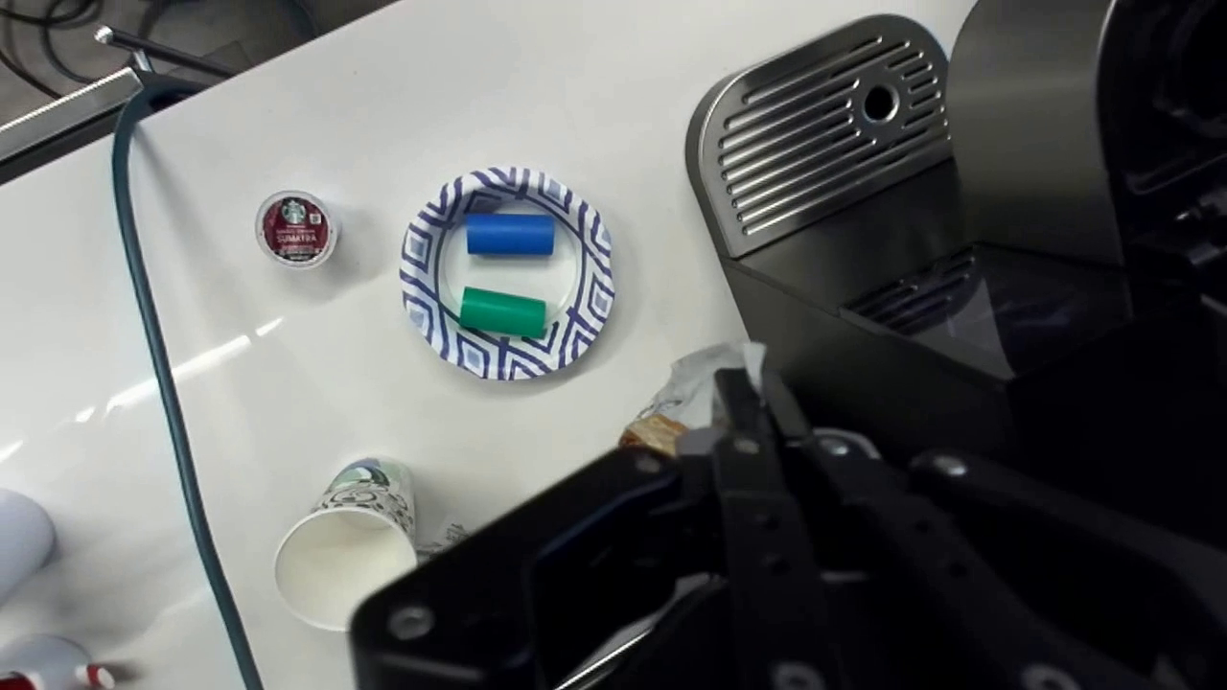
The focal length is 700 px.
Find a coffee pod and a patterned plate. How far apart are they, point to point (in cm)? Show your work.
Coffee pod: pixel (295, 230), depth ≈ 45.3 cm
Patterned plate: pixel (422, 307), depth ≈ 49.1 cm
Gap in the image plane ≈ 8.5 cm
Depth gap = 49.1 - 45.3 = 3.8 cm
Distance = sqrt(gap in the image plane^2 + depth gap^2) = sqrt(8.5^2 + 3.8^2) = 9.3 cm
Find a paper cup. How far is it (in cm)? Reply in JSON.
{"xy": [350, 556], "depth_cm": 51.8}
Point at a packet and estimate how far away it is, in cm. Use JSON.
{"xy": [693, 386], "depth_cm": 17.2}
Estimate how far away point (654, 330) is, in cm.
56.1
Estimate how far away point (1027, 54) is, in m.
0.294
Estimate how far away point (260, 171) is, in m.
0.482
